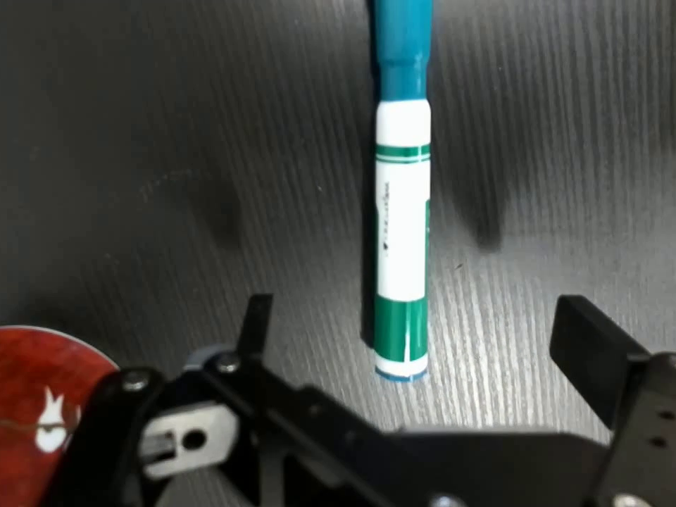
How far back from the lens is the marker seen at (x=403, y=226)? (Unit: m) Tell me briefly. 0.170 m from the camera.
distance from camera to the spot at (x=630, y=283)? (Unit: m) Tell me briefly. Estimated at 0.203 m.
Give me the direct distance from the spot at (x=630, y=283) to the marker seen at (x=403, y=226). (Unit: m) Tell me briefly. Roughly 0.098 m.
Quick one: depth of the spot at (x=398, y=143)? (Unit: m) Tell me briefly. I'd say 0.162 m.
